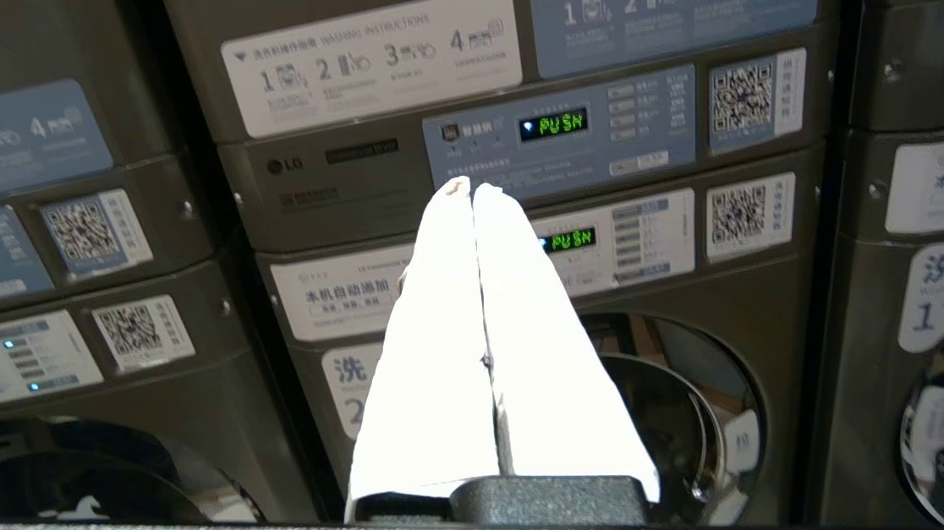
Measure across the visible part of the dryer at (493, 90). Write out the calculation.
Physical span ≈ 65.6 cm
Edge pixels: (197, 90), (829, 90)
Span in the image = 829 − 197 = 632 px
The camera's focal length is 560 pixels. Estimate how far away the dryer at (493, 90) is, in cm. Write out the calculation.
Distance from the camera = focal length × physical span / span in the image = 560 × 65.6 / 632 = 58.1 cm
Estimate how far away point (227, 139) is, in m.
0.579
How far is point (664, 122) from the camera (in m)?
0.571
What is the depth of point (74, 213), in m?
0.604
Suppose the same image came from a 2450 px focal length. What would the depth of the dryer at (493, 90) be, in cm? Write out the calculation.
Distance from the camera = focal length × physical span / span in the image = 2450 × 65.6 / 632 = 254.3 cm
